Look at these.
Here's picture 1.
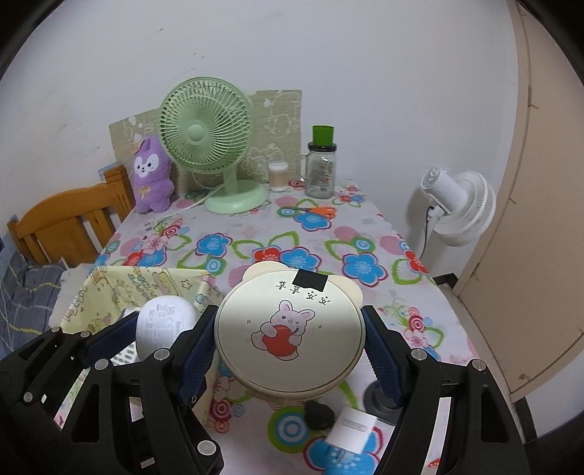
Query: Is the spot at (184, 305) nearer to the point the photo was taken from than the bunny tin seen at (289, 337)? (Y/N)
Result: N
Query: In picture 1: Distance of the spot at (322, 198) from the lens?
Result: 22 inches
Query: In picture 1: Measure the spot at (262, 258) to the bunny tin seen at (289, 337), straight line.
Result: 12 inches
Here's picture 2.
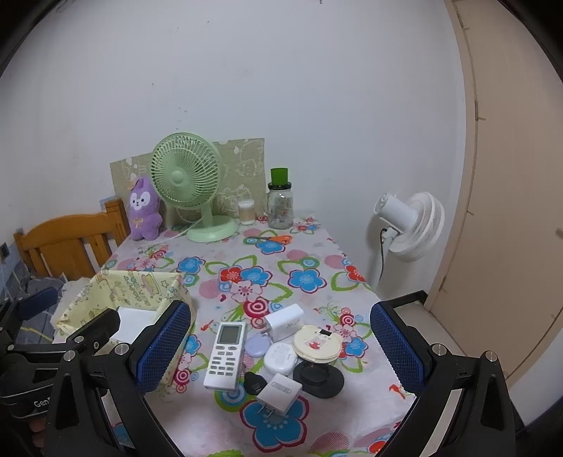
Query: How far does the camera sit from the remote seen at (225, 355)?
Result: 11 inches
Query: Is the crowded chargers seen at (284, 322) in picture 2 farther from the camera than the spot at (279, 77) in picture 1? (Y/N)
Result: N
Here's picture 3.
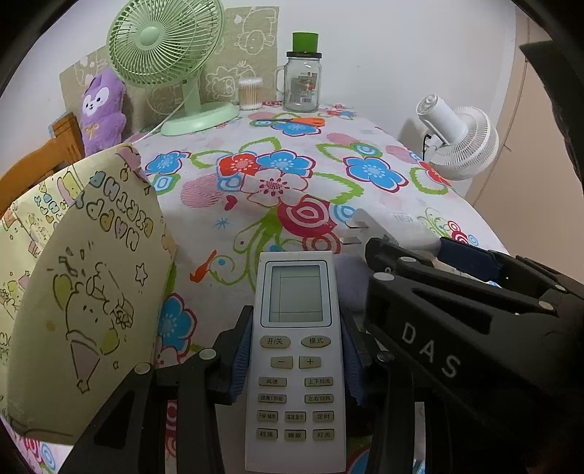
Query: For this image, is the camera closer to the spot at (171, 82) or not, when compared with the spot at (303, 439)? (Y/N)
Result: N
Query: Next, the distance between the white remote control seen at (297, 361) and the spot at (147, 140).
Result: 19 inches
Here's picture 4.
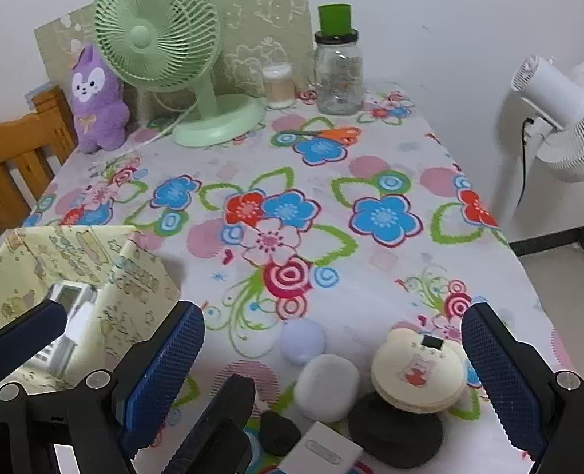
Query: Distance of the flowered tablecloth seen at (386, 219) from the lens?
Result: 15 inches
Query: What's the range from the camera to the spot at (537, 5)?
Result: 20 inches
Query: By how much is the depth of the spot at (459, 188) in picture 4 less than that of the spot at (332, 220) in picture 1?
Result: 4 inches
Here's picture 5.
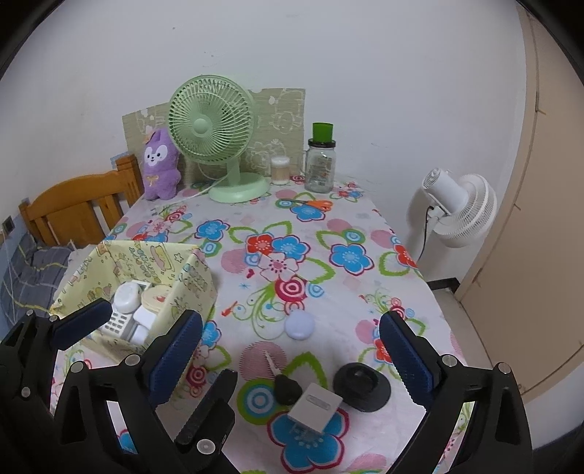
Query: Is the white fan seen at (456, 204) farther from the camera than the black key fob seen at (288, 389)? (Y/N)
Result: Y
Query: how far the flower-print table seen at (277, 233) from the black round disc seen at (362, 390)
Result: 13 inches
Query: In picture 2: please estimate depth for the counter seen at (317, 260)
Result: 20 inches
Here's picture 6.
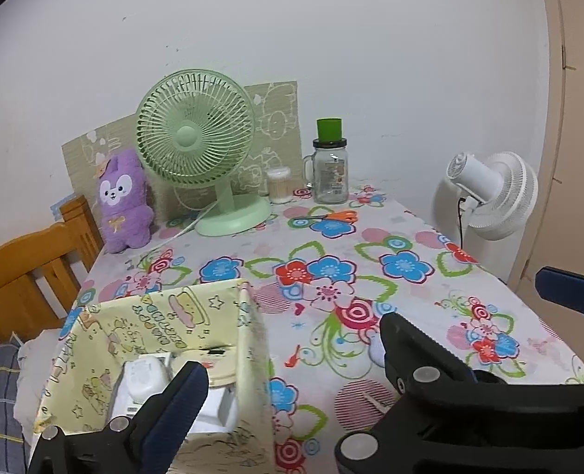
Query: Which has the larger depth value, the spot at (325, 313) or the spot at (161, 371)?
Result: The spot at (325, 313)
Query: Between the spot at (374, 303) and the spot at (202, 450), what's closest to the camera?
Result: The spot at (202, 450)
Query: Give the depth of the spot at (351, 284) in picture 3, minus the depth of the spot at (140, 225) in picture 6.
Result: -16 inches
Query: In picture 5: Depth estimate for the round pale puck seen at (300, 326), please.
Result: 11 inches
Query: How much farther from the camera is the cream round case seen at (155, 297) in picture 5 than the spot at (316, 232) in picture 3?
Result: 3 inches
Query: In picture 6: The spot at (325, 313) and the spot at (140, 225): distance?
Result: 18 inches
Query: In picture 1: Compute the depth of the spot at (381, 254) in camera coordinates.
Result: 16 inches
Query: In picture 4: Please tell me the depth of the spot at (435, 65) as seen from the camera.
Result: 25 inches
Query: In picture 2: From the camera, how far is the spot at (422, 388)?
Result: 2 inches
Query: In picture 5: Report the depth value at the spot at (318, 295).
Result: 13 inches
